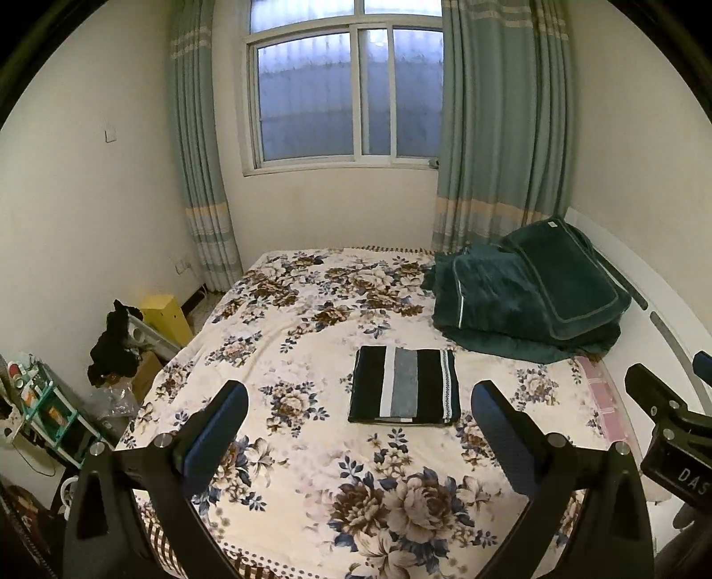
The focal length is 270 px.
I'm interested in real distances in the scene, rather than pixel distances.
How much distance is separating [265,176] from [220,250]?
646mm

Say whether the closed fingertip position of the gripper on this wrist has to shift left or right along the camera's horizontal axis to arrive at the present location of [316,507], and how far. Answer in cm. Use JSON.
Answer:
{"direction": "left", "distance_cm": 10.4}

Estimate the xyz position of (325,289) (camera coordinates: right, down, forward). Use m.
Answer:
(-0.160, -0.042, 1.251)

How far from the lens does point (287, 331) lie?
102.8 centimetres

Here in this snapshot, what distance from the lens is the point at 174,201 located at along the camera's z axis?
5.213ft

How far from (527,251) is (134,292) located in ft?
7.420

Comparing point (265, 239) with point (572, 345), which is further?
point (265, 239)

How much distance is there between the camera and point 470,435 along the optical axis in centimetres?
66.6

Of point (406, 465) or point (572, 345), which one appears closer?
point (406, 465)

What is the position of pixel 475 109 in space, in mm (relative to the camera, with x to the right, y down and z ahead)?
(647, -1059, 1152)

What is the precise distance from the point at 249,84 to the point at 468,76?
140.5cm

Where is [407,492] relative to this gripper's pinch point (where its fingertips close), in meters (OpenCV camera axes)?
(0.116, 0.441, 0.408)

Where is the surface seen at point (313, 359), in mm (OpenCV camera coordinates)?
(-161, 209, 916)

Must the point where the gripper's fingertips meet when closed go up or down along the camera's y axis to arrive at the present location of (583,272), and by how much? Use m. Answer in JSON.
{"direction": "up", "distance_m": 0.139}

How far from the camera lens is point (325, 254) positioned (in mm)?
1532

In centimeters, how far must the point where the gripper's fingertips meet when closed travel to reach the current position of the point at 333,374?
76.5

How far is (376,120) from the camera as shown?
57.25 inches

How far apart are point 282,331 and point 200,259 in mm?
1374

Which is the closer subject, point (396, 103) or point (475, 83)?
point (475, 83)

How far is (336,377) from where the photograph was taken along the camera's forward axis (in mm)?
849

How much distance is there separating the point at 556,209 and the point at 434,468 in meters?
1.649

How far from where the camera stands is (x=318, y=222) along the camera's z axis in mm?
1732

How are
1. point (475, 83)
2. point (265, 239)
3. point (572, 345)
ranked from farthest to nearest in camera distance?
point (265, 239) → point (475, 83) → point (572, 345)

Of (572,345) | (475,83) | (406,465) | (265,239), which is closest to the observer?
(406,465)

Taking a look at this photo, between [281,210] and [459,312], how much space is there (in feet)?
4.433

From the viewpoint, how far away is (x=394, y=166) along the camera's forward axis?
4.889 ft

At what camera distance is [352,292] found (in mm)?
1229
